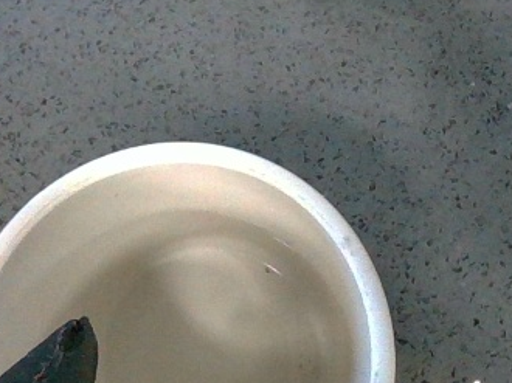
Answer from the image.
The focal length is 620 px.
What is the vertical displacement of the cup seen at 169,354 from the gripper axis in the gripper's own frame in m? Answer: 0.085 meters down
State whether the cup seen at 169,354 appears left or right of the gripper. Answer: left
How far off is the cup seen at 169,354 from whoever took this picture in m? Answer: 0.213 meters
